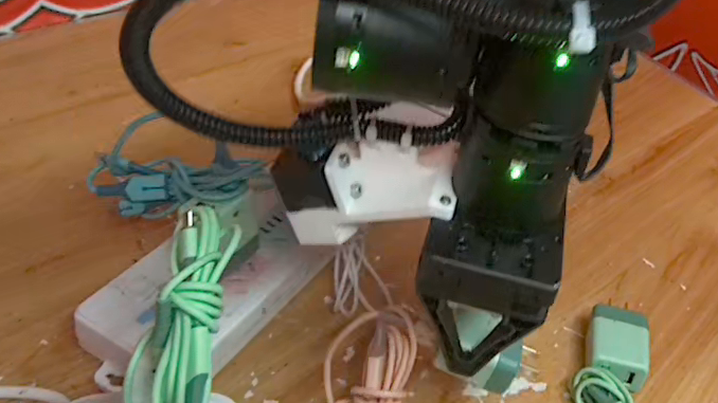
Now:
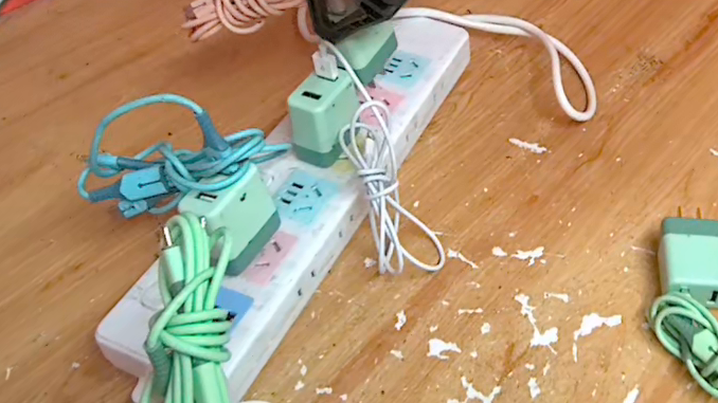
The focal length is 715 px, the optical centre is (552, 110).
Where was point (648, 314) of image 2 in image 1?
[571, 385]
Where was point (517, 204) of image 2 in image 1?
hidden
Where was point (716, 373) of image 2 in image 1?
out of view
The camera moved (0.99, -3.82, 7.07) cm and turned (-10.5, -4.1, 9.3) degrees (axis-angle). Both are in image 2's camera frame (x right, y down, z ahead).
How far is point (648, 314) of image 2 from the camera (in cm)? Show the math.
In image 1: (571, 385)
Lens distortion: small, but non-square pixels can throw off triangulation
Depth by eye ≈ 43.1 cm
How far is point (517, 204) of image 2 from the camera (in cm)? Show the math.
In image 1: hidden, so can't triangulate
Depth by eye ≈ 48.5 cm
